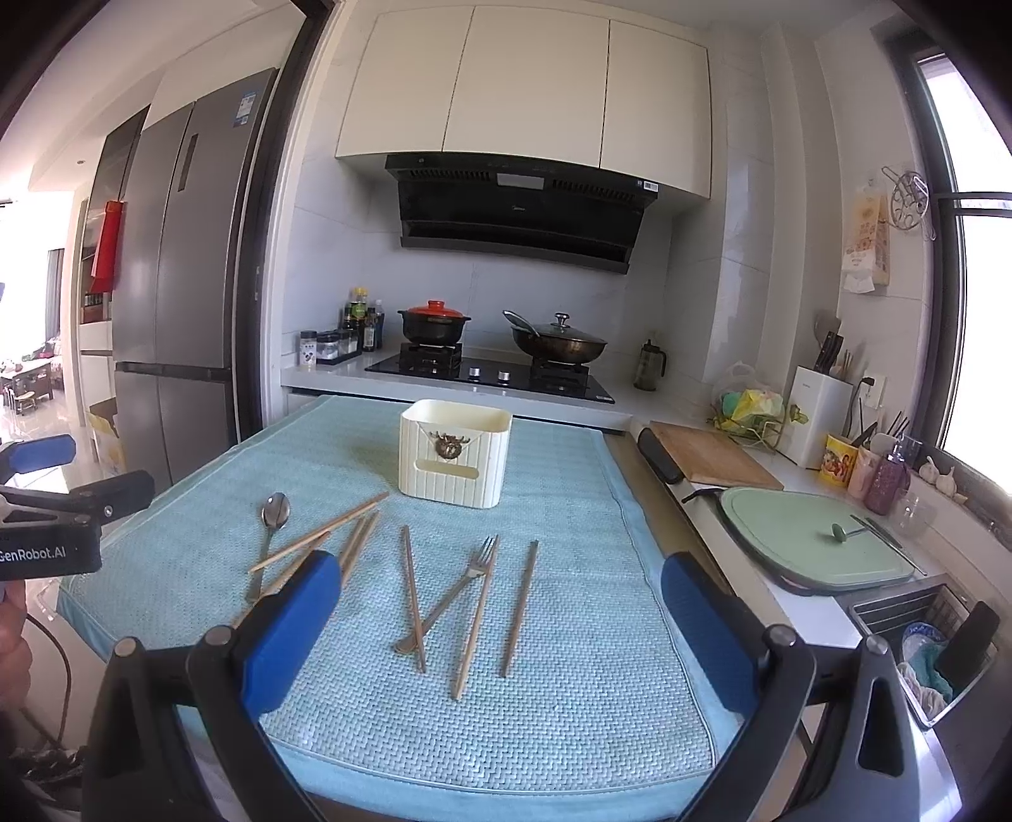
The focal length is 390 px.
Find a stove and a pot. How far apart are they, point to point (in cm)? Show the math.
Stove: at (448, 363), depth ~ 125.7 cm
Pot: at (556, 341), depth ~ 114.2 cm
Offset in the image plane ~ 34.5 cm
Depth offset = 125.7 - 114.2 = 11.5 cm
Distance = sqrt(offset in the image plane**2 + depth offset**2) = sqrt(34.5**2 + 11.5**2) = 36.4 cm
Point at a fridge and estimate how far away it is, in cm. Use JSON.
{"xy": [188, 349], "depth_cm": 97.5}
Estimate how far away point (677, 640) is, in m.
0.355
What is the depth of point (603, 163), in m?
0.962
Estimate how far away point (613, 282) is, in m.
1.437
